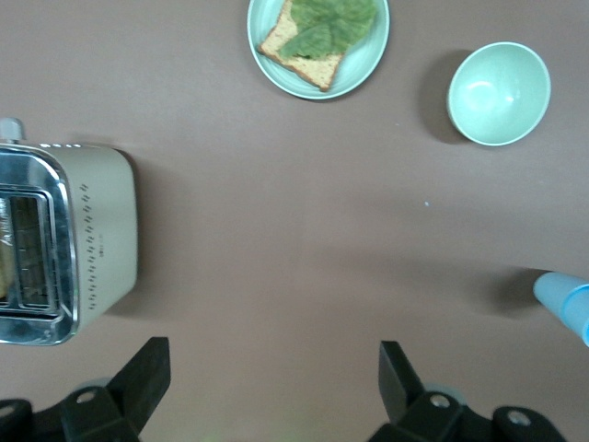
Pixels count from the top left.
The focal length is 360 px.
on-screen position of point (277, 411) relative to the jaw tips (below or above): below
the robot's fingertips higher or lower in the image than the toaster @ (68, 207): lower
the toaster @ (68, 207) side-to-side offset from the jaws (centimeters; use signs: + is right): -25.8
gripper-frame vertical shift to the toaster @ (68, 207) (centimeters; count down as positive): -6.0
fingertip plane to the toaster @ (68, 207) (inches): 10.1
